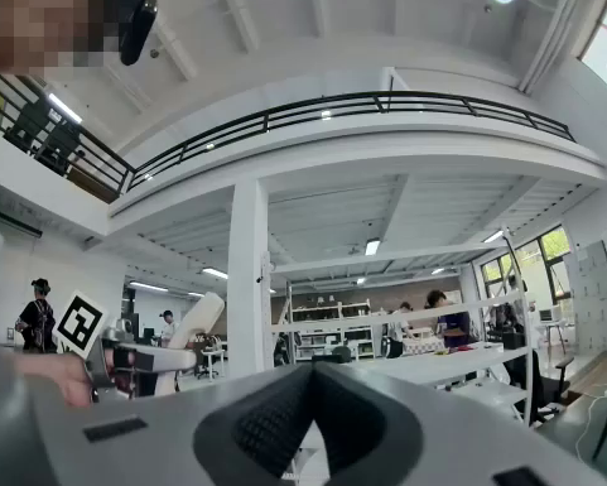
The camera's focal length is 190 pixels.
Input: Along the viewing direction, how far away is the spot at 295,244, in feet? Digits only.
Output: 11.5
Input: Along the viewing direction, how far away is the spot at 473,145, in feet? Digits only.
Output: 4.3
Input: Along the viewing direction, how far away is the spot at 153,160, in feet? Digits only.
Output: 8.7
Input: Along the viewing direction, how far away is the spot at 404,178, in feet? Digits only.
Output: 5.9
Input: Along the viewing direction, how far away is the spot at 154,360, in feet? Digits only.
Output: 0.5
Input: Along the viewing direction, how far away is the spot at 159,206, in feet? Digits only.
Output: 6.1
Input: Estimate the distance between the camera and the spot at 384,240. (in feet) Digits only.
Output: 10.0
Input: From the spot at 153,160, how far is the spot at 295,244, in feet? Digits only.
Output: 9.5
